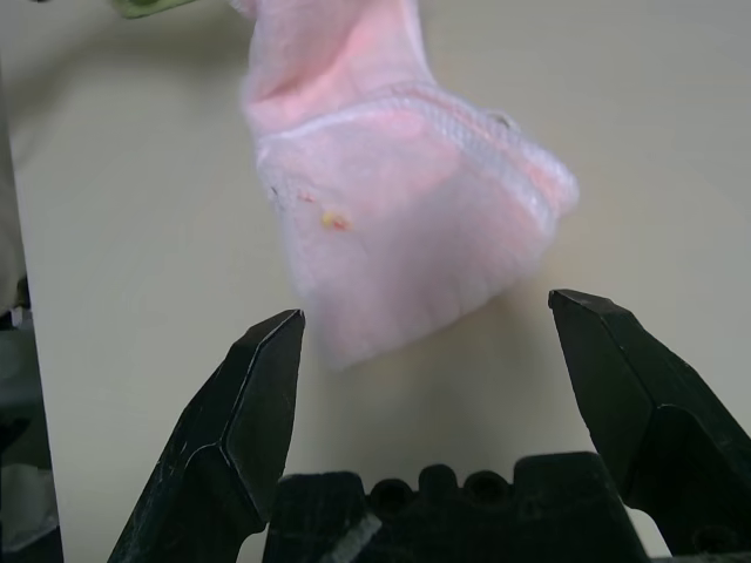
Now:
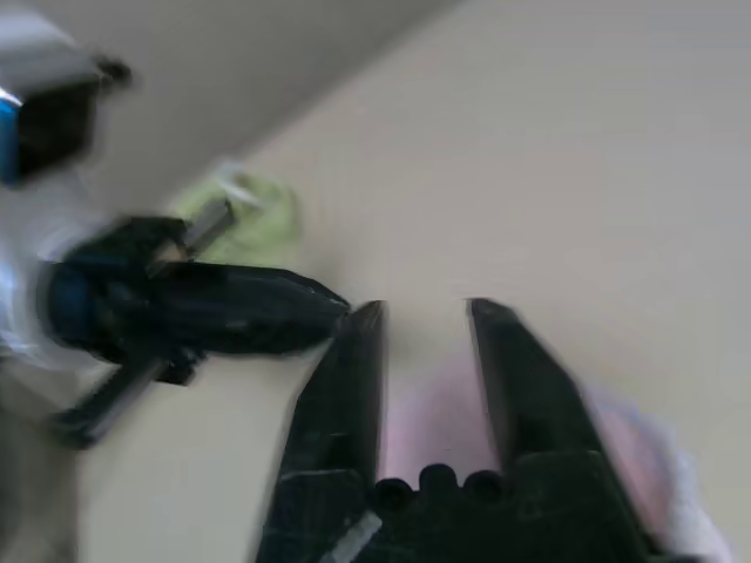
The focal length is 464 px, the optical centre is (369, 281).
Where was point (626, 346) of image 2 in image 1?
[607, 89]
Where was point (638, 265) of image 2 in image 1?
[642, 25]
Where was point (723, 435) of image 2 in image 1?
[663, 162]
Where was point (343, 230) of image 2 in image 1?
out of view
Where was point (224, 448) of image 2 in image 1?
[198, 118]
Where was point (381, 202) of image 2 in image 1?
out of view
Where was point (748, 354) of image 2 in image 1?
[708, 109]
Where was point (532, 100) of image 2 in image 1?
out of view
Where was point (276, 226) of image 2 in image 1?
out of view
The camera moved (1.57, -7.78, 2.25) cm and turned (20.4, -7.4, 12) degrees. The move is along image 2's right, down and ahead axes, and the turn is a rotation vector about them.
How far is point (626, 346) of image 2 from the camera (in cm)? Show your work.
In image 1: (607, 89)
Lens distortion: small
Corrected for the turn = (607, 89) rotated by (-20.4, 7.4, -12) degrees = (632, 208)
Disparity in y = 208 - 346 = -138 px
Pixels from centre = 208 - 281 = -73 px
Depth = (focal length × move down - pixels from centre × move ahead) / disparity = (464 × (-7.78) - (-73) × 2.25) / (-138) = (-3609.92 - (-164.25)) / (-138) = -3445.67 / (-138) = 25.0 cm
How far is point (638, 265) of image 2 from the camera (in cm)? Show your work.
In image 1: (642, 25)
Lens distortion: small
Corrected for the turn = (642, 25) rotated by (-20.4, 7.4, -12) degrees = (642, 149)
Disparity in y = 149 - 265 = -116 px
Pixels from centre = 149 - 281 = -132 px
Depth = (focal length × move down - pixels from centre × move ahead) / disparity = (464 × (-7.78) - (-132) × 2.25) / (-116) = (-3609.92 - (-297)) / (-116) = -3312.92 / (-116) = 28.6 cm
